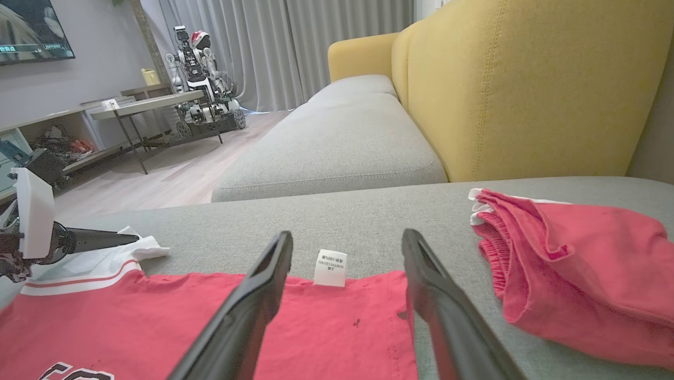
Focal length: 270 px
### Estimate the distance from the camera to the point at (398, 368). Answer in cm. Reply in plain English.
From the lens, the point at (398, 368) is about 17.3cm away.

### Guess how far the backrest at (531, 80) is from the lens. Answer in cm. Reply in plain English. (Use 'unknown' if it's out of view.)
The camera is separated from the backrest at (531, 80) by 42.3cm.

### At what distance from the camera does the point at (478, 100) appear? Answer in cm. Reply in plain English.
Seen from the camera, the point at (478, 100) lies at a depth of 47.4cm.

